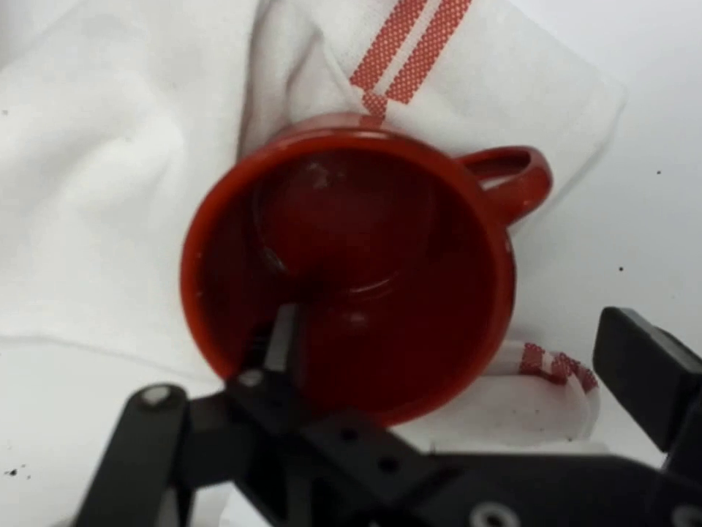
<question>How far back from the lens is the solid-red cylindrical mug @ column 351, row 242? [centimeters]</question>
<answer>21.6 cm</answer>
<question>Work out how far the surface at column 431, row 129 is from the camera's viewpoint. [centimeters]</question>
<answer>20.4 cm</answer>
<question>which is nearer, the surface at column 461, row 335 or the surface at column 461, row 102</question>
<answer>the surface at column 461, row 335</answer>
